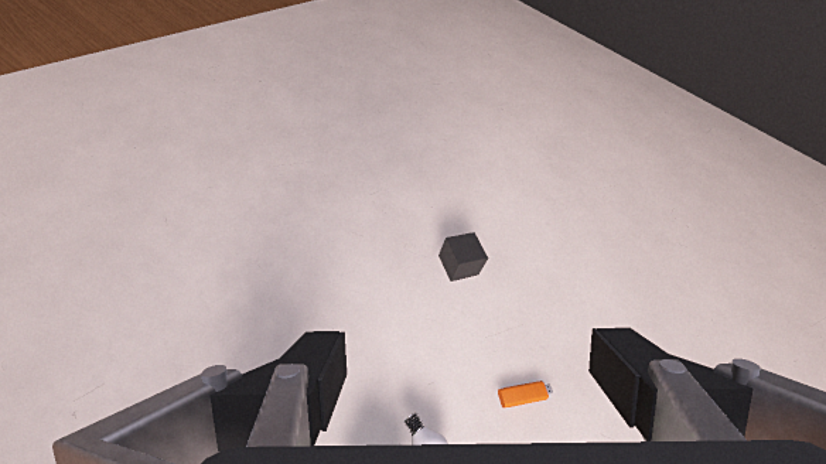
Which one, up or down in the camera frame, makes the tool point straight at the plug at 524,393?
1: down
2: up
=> 1
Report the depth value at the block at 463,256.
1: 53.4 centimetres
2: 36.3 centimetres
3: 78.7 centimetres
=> 2
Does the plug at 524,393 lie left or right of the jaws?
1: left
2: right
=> 2
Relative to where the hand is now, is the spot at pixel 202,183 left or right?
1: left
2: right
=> 1
